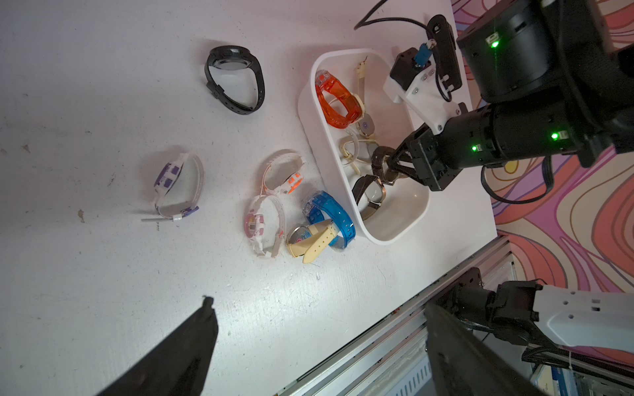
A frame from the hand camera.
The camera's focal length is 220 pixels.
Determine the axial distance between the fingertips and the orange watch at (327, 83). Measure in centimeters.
27.4 cm
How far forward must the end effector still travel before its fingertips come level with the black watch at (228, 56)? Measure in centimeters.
21.3 cm
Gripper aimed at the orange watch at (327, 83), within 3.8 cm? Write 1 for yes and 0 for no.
0
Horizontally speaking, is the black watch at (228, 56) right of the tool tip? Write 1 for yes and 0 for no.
0
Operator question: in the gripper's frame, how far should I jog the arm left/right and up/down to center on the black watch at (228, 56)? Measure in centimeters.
left 9.6 cm; up 10.5 cm
